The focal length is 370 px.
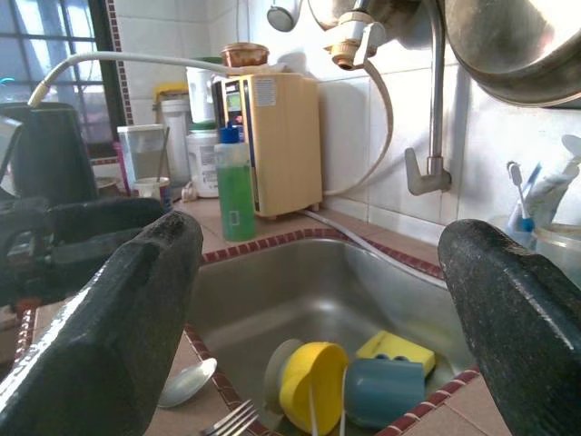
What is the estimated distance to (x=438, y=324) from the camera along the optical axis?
1.628 ft

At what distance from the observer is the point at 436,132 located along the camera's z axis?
518 mm

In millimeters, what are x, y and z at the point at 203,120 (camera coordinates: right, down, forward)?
(-221, -236, 930)

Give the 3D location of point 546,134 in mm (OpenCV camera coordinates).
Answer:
(301, -92, 427)

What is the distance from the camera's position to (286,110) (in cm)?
69.3

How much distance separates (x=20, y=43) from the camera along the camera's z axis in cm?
99.3

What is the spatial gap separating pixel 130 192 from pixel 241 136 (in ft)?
1.382

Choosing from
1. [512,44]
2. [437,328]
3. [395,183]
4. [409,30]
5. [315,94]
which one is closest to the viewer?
[512,44]

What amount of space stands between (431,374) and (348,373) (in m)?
0.134

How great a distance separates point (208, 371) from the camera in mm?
301

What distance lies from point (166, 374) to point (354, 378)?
409 millimetres

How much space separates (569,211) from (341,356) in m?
0.319

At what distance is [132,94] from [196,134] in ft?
1.027

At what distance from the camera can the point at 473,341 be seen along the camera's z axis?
0.270ft

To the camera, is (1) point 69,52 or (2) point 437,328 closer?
(2) point 437,328

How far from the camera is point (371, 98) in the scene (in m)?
0.650

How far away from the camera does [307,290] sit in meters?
0.685

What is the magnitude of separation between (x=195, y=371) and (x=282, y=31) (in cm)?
74.9

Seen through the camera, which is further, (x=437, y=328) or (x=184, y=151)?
(x=184, y=151)

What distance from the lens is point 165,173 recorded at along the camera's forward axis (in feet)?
3.168

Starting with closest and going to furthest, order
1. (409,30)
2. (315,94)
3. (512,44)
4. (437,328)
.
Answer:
1. (512,44)
2. (437,328)
3. (409,30)
4. (315,94)

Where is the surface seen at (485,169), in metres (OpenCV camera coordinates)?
(0.266, -0.060, 0.496)

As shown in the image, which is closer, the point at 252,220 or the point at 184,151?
the point at 252,220
